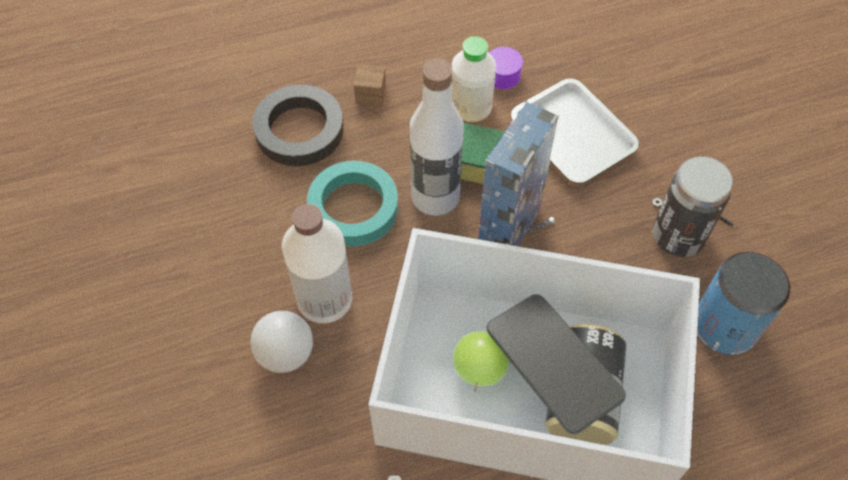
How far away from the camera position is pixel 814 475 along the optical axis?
921mm

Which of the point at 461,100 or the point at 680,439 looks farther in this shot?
the point at 461,100

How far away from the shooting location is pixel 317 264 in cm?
90.2

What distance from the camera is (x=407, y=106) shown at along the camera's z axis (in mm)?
1175

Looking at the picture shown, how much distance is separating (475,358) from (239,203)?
0.372 meters

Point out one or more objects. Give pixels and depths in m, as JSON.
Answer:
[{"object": "ball", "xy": [281, 341], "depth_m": 0.931}]

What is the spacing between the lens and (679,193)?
97.0 cm

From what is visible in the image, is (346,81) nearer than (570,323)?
No

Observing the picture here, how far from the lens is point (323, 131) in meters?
1.123

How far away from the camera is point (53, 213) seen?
3.573ft

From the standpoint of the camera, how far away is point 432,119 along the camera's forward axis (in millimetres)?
946

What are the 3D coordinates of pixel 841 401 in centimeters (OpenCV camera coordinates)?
(45.5, 17.6, 96.2)

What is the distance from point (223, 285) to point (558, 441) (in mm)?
443

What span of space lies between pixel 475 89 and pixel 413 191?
6.09 inches

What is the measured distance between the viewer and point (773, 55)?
122.0cm

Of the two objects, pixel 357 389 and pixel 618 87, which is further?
pixel 618 87

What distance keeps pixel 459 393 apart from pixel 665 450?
22.2 centimetres

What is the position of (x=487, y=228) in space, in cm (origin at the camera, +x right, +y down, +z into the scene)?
(7.2, -1.3, 100.4)
